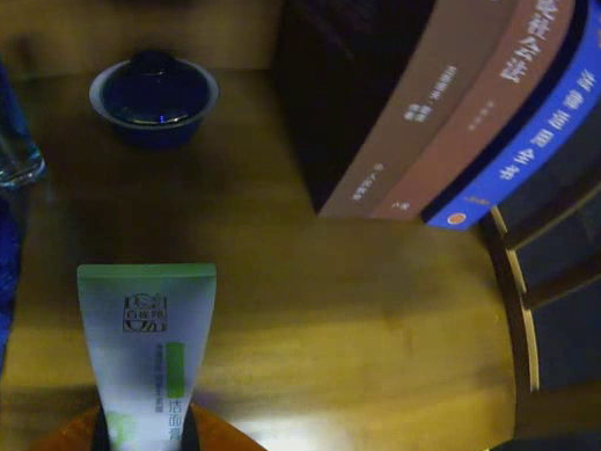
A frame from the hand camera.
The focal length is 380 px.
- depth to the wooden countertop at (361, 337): 7.9 inches
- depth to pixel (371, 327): 8.1 inches
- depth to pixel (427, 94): 5.4 inches
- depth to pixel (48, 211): 7.2 inches
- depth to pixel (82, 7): 7.2 inches
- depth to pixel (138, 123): 7.1 inches
